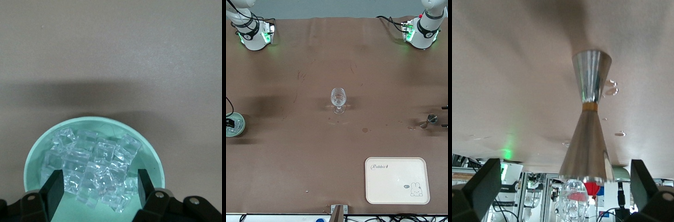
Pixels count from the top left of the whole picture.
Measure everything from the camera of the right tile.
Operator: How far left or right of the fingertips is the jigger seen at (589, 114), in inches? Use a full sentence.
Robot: The left-right offset of the jigger seen at (589, 114) with respect to the end effector is 0.8in right.
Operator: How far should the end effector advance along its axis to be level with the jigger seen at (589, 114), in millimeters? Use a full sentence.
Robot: The remaining forward travel before the fingers are even with the jigger seen at (589, 114) is 39mm.
